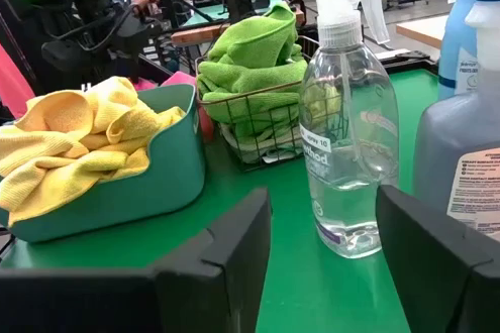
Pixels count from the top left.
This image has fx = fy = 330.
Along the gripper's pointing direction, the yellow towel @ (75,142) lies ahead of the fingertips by 0.254 meters.
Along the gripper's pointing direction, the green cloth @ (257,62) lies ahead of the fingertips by 0.346 meters.
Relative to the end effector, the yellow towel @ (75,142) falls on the left.
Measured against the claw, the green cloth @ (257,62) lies left.
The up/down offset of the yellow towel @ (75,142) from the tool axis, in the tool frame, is 0.067 meters down.
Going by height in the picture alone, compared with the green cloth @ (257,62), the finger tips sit lower.
